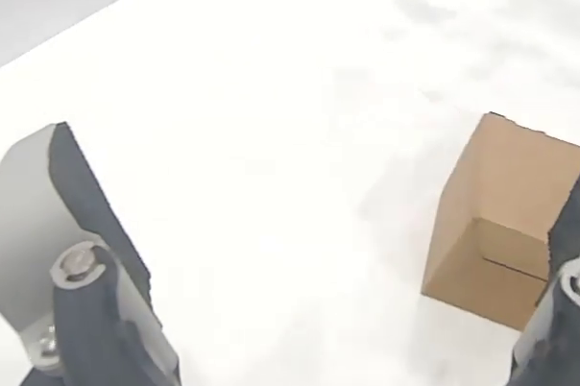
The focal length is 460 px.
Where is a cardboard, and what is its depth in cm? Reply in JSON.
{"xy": [510, 182], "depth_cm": 23.2}
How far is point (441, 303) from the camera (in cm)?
26.5
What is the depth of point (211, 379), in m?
0.216
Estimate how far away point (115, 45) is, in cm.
37.4
